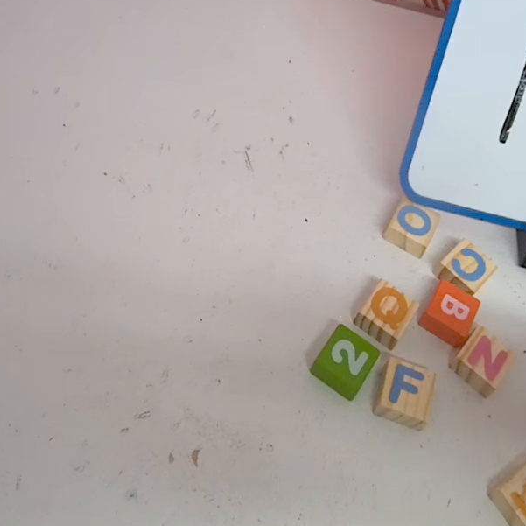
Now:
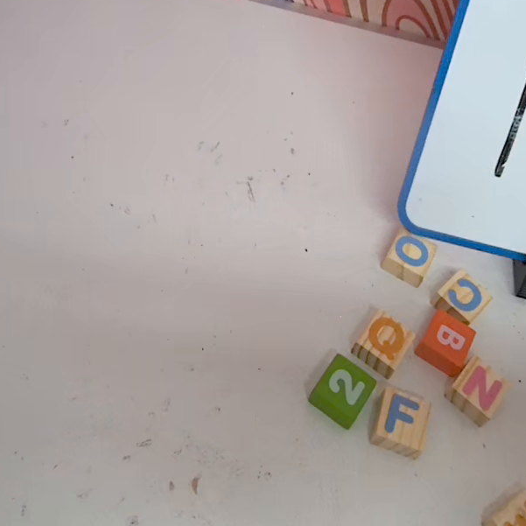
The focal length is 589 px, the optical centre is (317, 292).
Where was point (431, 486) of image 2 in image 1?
[436, 457]
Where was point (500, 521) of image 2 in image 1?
[507, 491]
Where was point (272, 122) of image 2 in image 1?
[270, 91]
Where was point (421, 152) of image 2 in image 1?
[424, 118]
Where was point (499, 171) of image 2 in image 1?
[504, 137]
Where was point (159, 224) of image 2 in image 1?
[155, 194]
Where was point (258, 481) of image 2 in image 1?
[260, 454]
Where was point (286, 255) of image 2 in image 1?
[286, 226]
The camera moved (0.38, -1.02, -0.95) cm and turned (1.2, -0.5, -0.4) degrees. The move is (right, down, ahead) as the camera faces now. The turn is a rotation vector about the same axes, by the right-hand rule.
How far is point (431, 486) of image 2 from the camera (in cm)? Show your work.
Same point in image 1: (436, 457)
Lens distortion: small, but non-square pixels can throw off triangulation
Depth by eye ≈ 34.6 cm
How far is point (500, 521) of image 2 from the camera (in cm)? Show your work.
Same point in image 1: (507, 491)
Lens distortion: small, but non-square pixels can throw off triangulation
Depth by eye ≈ 32.9 cm
